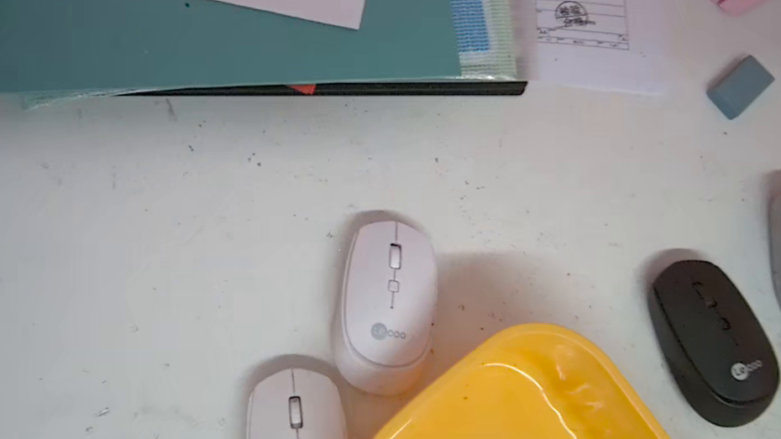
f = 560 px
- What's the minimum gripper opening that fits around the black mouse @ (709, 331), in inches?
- ~2.4 inches
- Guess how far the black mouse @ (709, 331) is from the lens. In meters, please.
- ~0.353 meters
